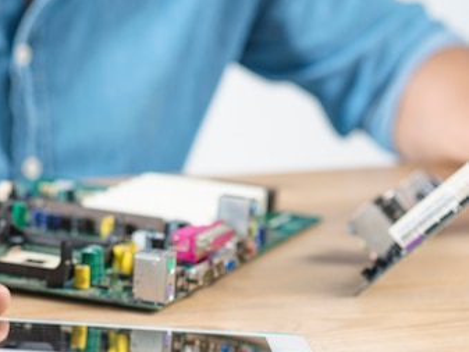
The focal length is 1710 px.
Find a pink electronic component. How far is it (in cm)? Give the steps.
Position in the image: (199, 241)
Edge pixels: (174, 248), (233, 231)
Span in pixels = sqrt((233 - 174)**2 + (248 - 231)**2) = 61 px
Actual span ~ 3.0 cm
Distance = focal length * actual span / span in pixels = 1710 * 3.0 / 61 = 84.1 cm
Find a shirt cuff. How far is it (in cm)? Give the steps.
Position in the image: (400, 84)
Edge pixels: (372, 137), (441, 29)
Span in pixels = sqrt((441 - 372)**2 + (137 - 29)**2) = 128 px
Actual span ~ 9.4 cm
Distance = focal length * actual span / span in pixels = 1710 * 9.4 / 128 = 125.6 cm
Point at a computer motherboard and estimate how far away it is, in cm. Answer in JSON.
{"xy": [112, 235], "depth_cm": 86.5}
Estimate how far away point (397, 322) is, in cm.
80.5
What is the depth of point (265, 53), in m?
1.38
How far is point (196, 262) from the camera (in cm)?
83.4
